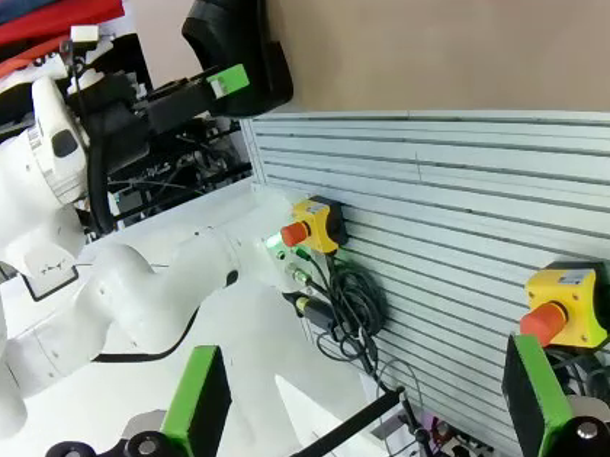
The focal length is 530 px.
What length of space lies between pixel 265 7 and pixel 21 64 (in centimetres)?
159.5

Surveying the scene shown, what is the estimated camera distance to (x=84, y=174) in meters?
0.48

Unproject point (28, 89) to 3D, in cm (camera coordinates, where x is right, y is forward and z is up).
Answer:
(-105.3, 175.6, 50.5)

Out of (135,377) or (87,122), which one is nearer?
(87,122)

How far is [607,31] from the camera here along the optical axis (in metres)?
0.27

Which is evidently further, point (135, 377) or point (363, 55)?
point (135, 377)

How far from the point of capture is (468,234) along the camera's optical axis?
667 millimetres

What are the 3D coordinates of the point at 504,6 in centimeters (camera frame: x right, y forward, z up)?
(13.9, 33.0, 15.7)

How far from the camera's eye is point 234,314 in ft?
4.38

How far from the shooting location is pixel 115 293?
846 millimetres

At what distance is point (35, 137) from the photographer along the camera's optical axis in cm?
47.1

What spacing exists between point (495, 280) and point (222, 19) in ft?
1.53

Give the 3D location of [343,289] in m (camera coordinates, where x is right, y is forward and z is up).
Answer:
(0.070, 0.966, -0.113)

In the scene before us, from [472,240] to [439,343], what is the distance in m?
0.24

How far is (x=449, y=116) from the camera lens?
60.7 cm

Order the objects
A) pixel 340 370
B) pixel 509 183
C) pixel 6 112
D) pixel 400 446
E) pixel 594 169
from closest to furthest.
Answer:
pixel 594 169
pixel 509 183
pixel 400 446
pixel 340 370
pixel 6 112

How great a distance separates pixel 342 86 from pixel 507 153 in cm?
20.0

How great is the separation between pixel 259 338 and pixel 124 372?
14.20 inches

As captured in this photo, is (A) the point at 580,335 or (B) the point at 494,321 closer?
(A) the point at 580,335

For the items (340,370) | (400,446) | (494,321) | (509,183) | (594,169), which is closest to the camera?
(594,169)

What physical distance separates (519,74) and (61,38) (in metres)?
1.91

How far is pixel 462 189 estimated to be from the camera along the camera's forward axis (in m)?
0.64

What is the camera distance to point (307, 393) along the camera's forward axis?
119.0 centimetres
